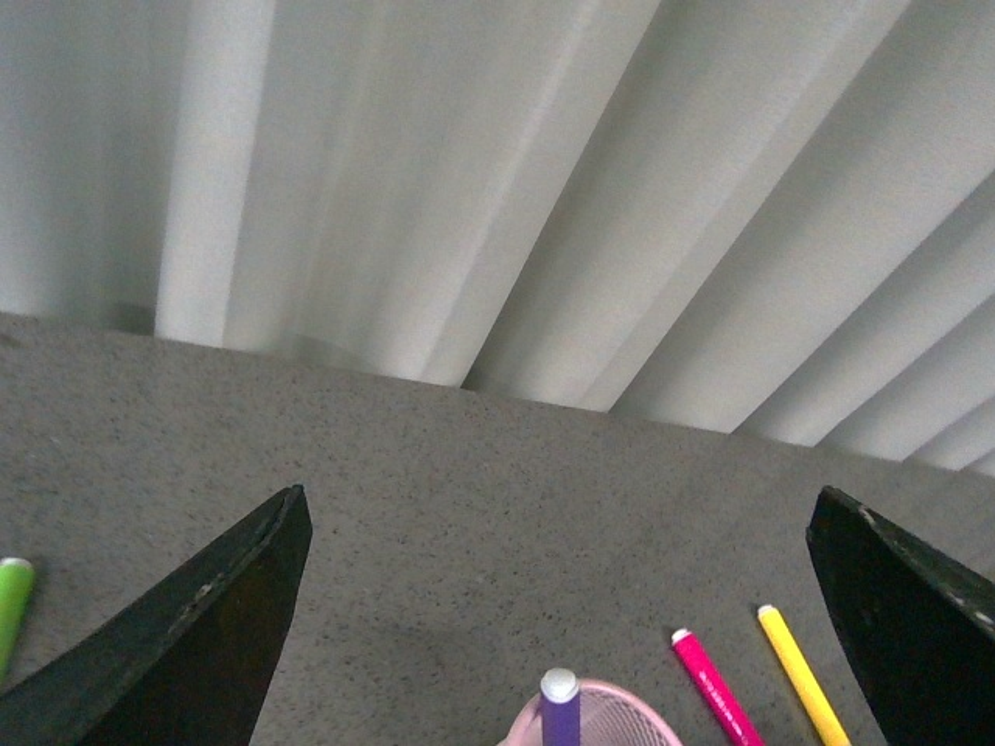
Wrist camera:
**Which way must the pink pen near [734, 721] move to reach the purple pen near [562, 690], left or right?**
left

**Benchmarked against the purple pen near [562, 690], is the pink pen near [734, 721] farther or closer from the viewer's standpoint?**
farther

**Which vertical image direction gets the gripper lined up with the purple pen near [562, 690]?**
down

